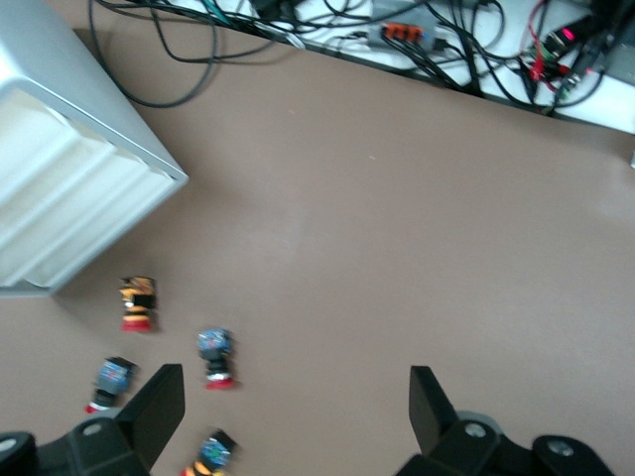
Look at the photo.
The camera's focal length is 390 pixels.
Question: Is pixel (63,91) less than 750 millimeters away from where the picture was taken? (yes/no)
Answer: Yes.

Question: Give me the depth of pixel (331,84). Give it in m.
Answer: Approximately 0.563 meters.

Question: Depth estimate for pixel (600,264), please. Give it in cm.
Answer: Approximately 48.7 centimeters.

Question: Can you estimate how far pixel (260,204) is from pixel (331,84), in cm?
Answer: Approximately 20.5 centimeters.

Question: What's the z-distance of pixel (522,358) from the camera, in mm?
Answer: Approximately 486 millimeters.

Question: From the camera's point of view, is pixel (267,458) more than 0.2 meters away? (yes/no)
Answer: Yes.

